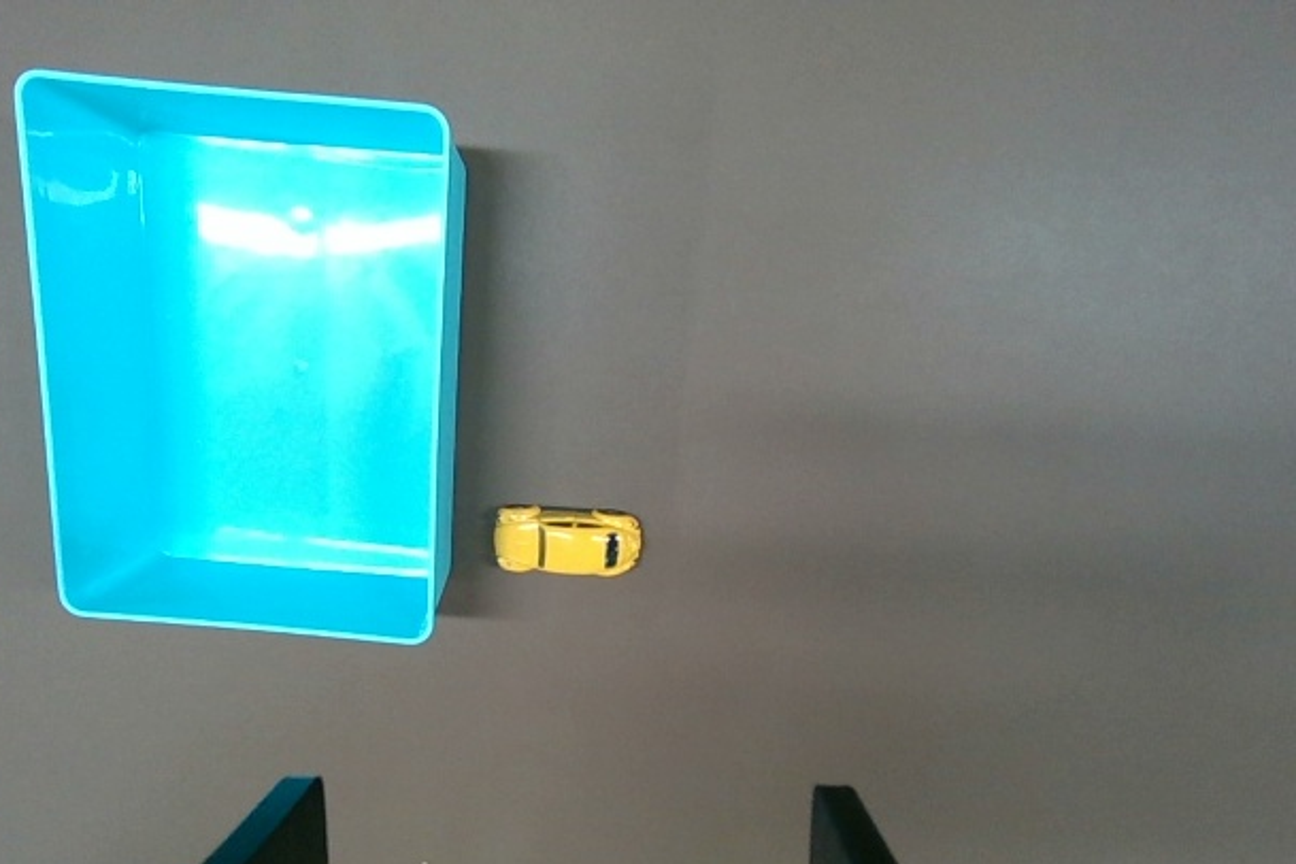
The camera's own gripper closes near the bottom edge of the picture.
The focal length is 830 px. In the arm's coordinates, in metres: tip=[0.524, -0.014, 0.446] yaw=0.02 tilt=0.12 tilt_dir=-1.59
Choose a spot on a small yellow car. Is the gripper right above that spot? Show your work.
Small yellow car: pixel (556, 541)
Spot straight below the gripper: (610, 479)
Gap right in the picture ≈ -0.038 m
Gap up in the picture ≈ -0.039 m
Picture right, in the arm's axes = (cos(yaw), sin(yaw)) = (cos(0.02), sin(0.02)) = (1.000, 0.020)
Picture up, in the arm's axes = (-sin(yaw), cos(yaw)) = (-0.020, 1.000)
Move = gap right * picture right + gap up * picture up = -0.038 * (1.000, 0.020) + (-0.039) * (-0.020, 1.000) = (-0.037, -0.040) m
Target = tip + move = (0.524, -0.014) + (-0.037, -0.040) = (0.487, -0.054) m
Distance to move = sqrt((-0.037)^2 + (-0.040)^2) = 0.054 m
Lined up (within 0.02 m)? 0.054 >= 0.02, so no
